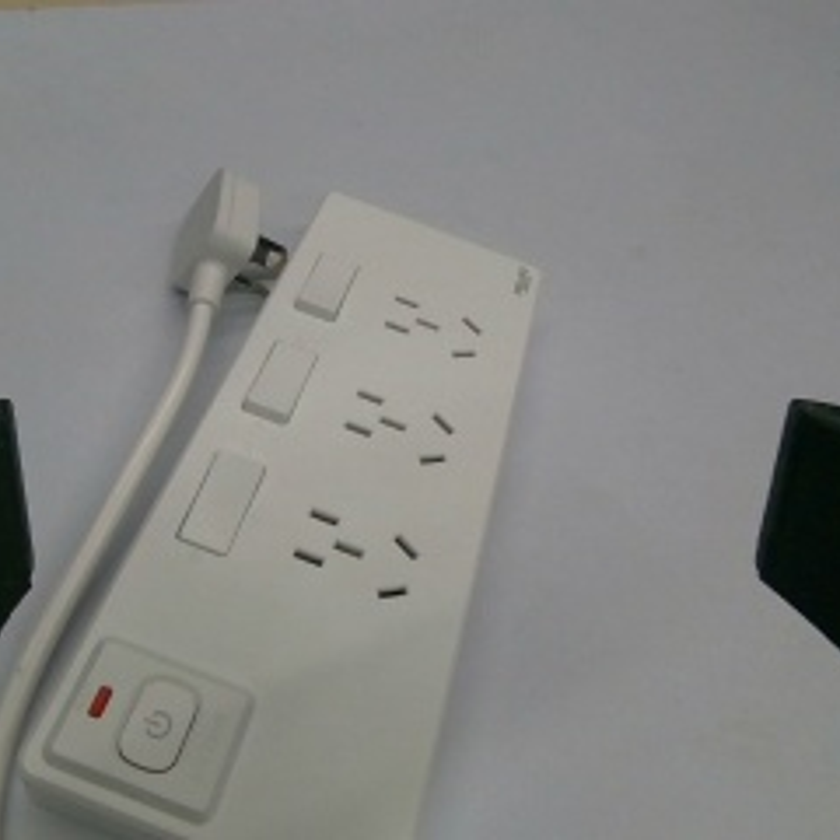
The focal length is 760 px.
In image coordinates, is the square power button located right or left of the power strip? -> Left.
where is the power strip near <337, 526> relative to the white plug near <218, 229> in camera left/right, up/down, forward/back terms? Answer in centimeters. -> Right 3.9 cm, down 8.9 cm, back 4.4 cm.
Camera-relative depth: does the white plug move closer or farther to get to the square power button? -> Closer.
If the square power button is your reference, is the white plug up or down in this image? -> Up.
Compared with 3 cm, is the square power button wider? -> No.
